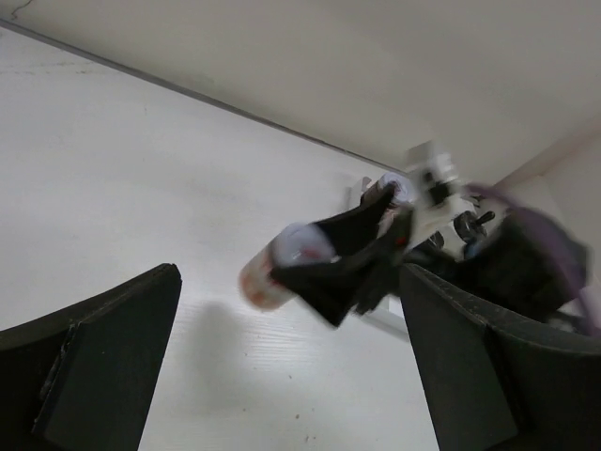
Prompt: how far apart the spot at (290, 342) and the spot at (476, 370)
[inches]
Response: approximately 16.7 inches

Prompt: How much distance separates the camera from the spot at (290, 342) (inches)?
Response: approximately 19.3 inches

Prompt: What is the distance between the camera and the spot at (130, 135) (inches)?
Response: approximately 20.4 inches

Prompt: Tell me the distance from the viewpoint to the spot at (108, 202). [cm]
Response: approximately 45.5 centimeters

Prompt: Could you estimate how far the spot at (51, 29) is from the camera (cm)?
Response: approximately 53.5 centimeters

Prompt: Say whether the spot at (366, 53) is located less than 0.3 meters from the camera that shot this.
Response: no

